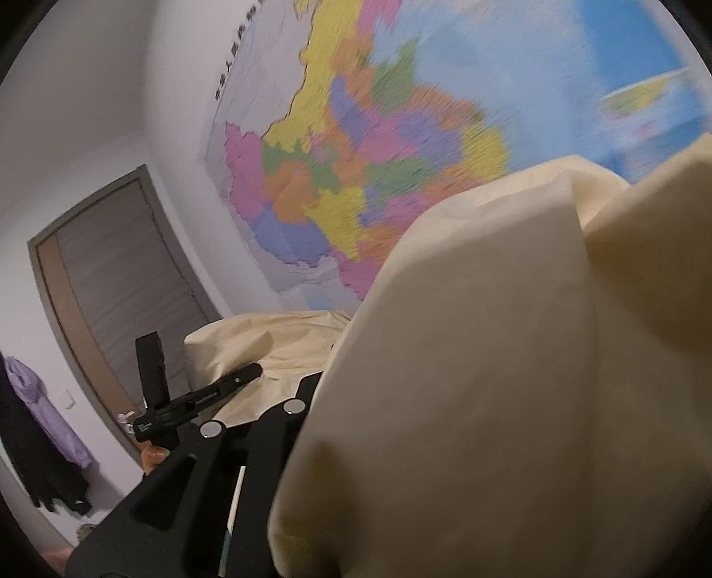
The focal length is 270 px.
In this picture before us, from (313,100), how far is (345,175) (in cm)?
10.9

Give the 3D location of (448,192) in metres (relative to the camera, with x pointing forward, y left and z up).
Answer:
(0.244, -0.087, 0.094)

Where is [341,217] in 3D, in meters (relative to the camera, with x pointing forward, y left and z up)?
(0.365, 0.022, 0.099)

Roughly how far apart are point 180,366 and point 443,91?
148.3 centimetres

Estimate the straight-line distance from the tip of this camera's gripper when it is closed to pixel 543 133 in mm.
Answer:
215

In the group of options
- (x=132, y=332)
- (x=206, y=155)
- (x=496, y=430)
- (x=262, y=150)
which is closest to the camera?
(x=496, y=430)

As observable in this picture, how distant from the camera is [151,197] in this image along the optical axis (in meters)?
1.187

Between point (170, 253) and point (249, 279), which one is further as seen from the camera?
point (170, 253)

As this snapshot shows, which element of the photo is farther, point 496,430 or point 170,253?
point 170,253

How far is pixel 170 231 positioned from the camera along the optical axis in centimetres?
124.4

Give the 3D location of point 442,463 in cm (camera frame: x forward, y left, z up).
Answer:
(5.3, -2.0, -4.0)

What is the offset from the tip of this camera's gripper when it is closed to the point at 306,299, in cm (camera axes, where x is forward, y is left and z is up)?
(44.2, 10.9, 1.8)

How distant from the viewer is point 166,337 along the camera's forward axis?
1.147 m

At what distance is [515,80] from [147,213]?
67.89 inches

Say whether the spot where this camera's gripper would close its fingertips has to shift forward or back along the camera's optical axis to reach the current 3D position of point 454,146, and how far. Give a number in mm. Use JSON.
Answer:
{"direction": "forward", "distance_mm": 82}

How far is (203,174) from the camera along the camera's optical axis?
0.629 meters

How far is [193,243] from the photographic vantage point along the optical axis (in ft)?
3.770

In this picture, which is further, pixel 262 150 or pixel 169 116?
pixel 169 116

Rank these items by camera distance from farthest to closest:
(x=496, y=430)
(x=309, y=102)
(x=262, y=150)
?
(x=262, y=150)
(x=309, y=102)
(x=496, y=430)

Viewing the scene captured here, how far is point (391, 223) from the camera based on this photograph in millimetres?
313

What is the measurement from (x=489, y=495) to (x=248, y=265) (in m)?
0.759

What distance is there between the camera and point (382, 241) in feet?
1.107

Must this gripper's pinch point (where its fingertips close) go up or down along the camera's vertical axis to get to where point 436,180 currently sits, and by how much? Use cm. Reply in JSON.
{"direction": "up", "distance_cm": 14.3}

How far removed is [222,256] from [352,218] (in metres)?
0.682

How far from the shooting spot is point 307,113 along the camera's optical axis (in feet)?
0.972

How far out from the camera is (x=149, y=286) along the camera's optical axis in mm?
1148

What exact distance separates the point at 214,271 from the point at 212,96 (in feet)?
2.642
